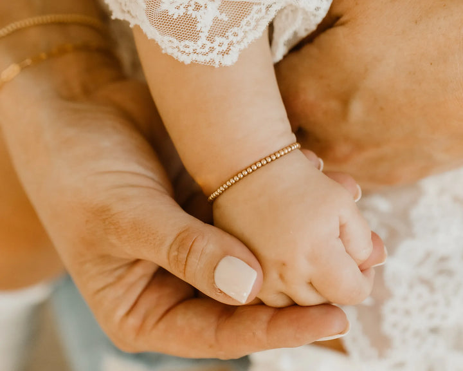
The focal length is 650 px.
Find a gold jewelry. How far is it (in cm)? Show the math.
Location: (253, 169)
Edge pixels: (208, 197), (298, 143)
Apparent size = √((298 − 208)² + (197 − 143)²) = 105 px
Real size ≈ 3.9 cm
Depth = focal length × real size ÷ apparent size = 650 × 3.9 ÷ 105 = 24.1 cm
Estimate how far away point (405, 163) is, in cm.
29.2
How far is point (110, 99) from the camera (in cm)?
30.1
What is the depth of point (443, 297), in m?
0.312
